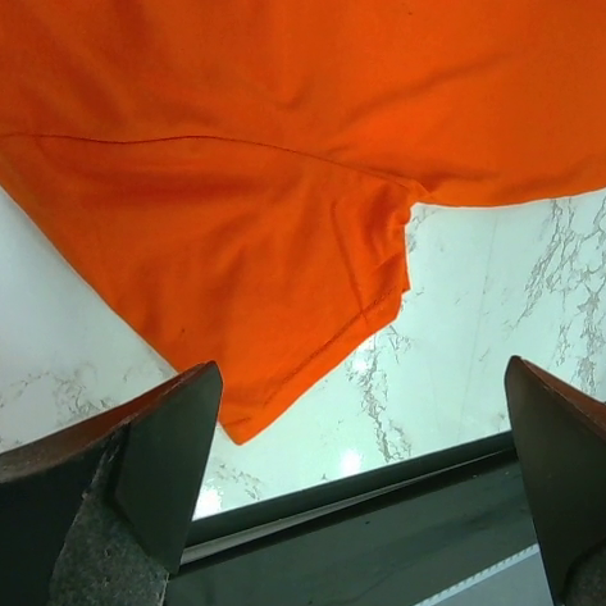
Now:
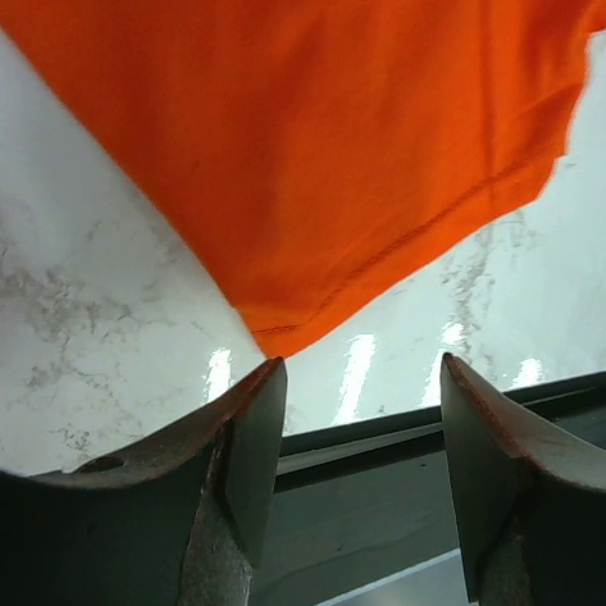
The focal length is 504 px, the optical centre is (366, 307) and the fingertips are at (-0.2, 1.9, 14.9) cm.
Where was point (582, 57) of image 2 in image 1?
[401, 237]
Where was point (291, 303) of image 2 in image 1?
[245, 403]
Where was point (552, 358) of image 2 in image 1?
[453, 425]
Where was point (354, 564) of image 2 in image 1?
out of view
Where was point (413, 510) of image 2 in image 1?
[366, 566]
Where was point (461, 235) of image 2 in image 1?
[352, 347]
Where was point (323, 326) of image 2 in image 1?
[269, 416]
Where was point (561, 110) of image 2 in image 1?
[396, 266]
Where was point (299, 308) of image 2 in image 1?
[251, 406]
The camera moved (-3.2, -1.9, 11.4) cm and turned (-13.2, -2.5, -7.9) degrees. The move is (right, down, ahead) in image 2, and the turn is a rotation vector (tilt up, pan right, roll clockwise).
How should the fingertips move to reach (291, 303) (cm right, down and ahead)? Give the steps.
In image 1: (245, 403)
Lens distortion: small, but the point shifts too little to triangulate reliably
Depth by eye ≈ 17.7 cm
Right of the camera = (x − centre x) × depth / focal length = (291 − 366) × 17.7 / 504 = -2.6 cm
Down from the camera = (y − centre y) × depth / focal length = (303 − 307) × 17.7 / 504 = -0.1 cm
Offset = (right, down, depth) − fingertips = (-2.6, -0.1, 17.7) − (-0.2, 1.9, 14.9) = (-2.4, -2.0, 2.8) cm
Between the fingers? no
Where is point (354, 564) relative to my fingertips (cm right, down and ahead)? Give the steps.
In image 1: out of view, so can't triangulate
Depth by eye ≈ 31.0 cm
Right of the camera ≈ -0.7 cm
Down from the camera ≈ 16.0 cm
Offset = (right, down, depth) − fingertips = (-0.7, 16.0, 31.0) − (-0.2, 1.9, 14.9) = (-0.5, 14.1, 16.1) cm
Between the fingers? no
